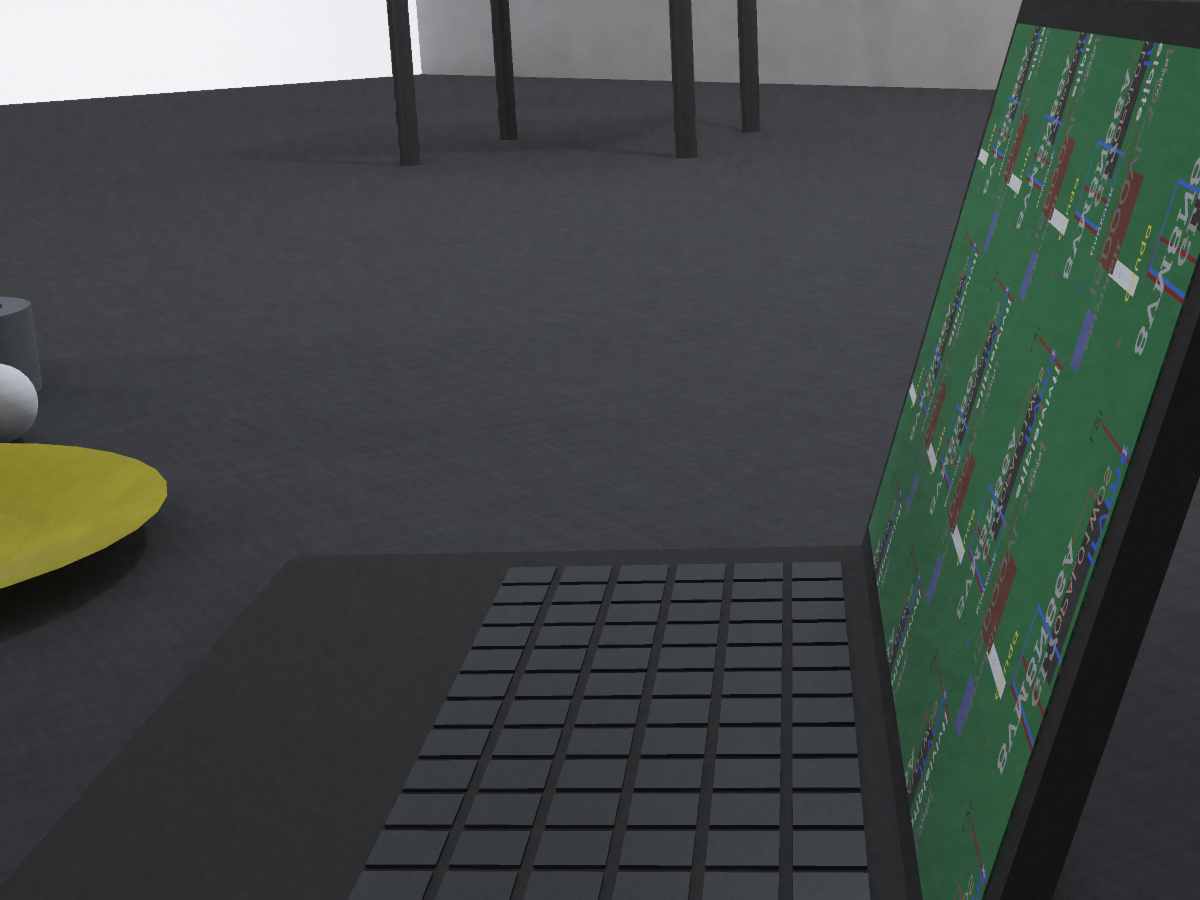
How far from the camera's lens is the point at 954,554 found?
404 millimetres

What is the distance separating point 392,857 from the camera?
0.39m

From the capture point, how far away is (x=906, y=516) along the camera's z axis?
49.7 cm

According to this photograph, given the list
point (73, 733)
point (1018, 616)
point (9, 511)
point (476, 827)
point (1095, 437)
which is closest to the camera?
point (1095, 437)

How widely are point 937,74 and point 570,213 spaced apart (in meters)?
1.85

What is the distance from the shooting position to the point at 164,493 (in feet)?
2.23

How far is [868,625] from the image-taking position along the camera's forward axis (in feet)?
1.68

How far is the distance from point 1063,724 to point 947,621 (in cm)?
11.7

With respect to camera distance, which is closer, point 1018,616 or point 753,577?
point 1018,616

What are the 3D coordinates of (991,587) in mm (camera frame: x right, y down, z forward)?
(80, 28, 352)

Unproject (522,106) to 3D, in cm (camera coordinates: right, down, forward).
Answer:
(-15.7, -69.7, 348.3)

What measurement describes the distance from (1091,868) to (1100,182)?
0.511 feet

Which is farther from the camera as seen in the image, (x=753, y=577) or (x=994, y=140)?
(x=753, y=577)

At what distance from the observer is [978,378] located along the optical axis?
43.4cm

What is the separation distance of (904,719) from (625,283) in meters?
0.84

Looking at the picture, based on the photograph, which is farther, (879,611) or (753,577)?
(753,577)

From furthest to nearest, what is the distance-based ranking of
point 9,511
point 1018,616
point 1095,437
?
point 9,511, point 1018,616, point 1095,437

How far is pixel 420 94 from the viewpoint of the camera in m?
4.23

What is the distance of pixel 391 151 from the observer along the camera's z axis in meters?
2.53

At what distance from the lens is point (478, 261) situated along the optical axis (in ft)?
4.53

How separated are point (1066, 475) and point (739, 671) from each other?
187mm

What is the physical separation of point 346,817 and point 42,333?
83.4cm

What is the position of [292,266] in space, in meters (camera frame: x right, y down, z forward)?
(-0.253, -0.151, 1.411)
